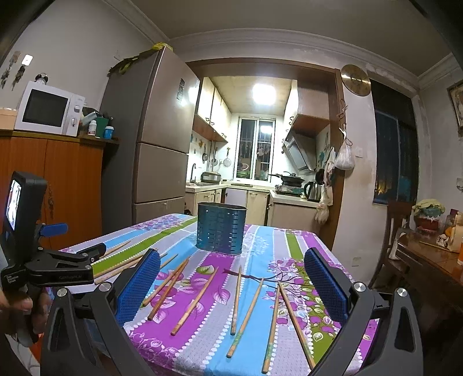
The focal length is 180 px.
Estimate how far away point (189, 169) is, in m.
2.825
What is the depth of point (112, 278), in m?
0.289
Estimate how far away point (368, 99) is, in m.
1.143
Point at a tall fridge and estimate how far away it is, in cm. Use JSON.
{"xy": [150, 101], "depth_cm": 85.9}
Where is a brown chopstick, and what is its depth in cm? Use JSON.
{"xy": [298, 329], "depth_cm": 21.0}
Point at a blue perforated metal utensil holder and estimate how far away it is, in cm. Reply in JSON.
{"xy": [220, 222], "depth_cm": 51.2}
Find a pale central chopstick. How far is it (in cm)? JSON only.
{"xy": [256, 295], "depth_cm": 31.2}
